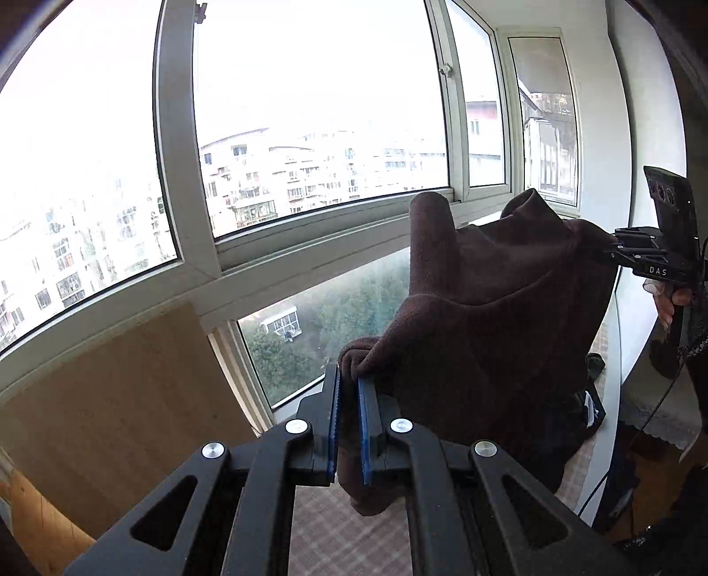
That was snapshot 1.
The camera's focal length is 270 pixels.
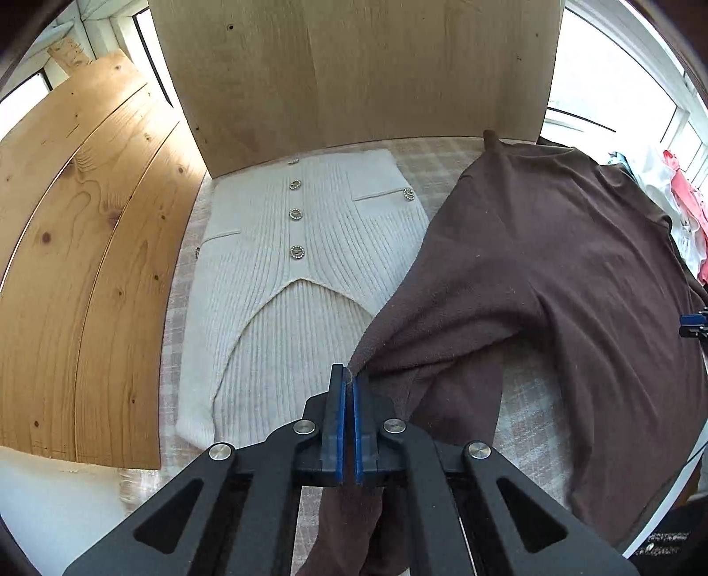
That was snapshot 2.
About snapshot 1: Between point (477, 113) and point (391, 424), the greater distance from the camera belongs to point (477, 113).
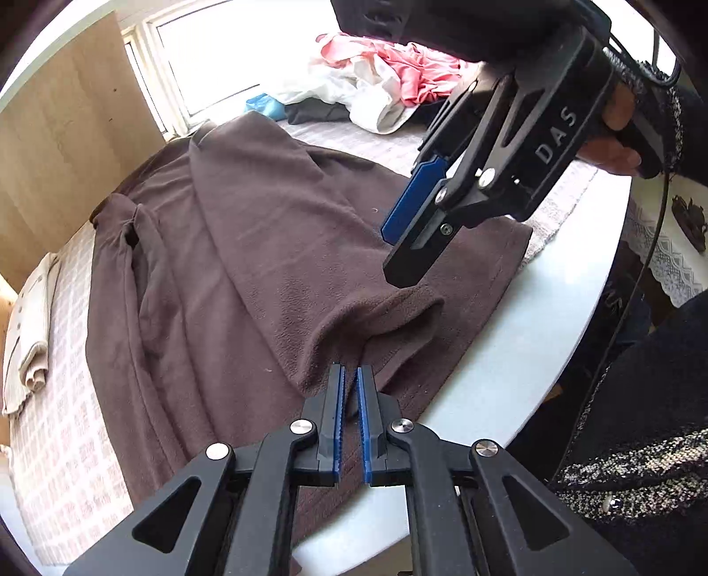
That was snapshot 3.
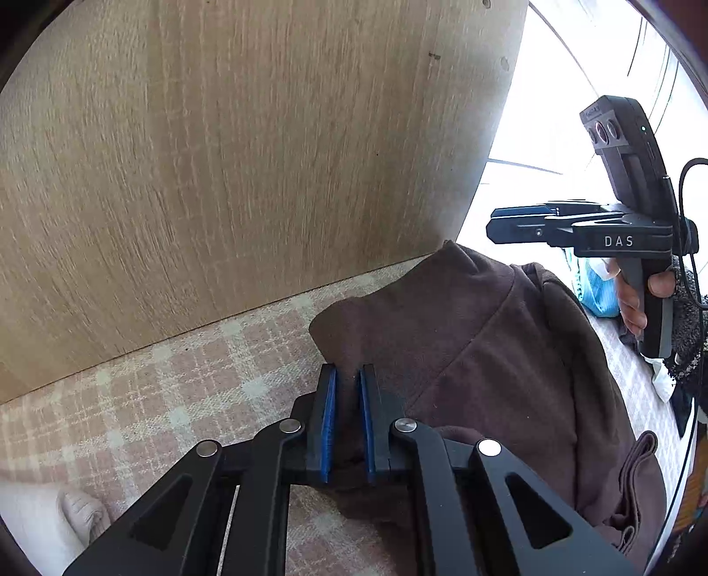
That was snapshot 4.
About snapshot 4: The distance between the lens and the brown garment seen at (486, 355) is 134 mm.
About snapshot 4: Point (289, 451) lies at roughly 65 mm from the camera.
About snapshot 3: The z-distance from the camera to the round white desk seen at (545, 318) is 150 mm.
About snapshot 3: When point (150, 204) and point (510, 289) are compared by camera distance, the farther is point (150, 204).
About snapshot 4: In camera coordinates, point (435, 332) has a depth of 141 mm.
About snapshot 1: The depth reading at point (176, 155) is 295 mm.
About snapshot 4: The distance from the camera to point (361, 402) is 91 mm.
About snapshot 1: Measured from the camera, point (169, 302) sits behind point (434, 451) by 265 mm.
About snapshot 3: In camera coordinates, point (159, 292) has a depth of 186 mm.
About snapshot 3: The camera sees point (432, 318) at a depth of 158 mm.
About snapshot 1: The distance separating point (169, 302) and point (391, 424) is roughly 373 mm.
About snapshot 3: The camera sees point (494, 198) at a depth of 77 mm.
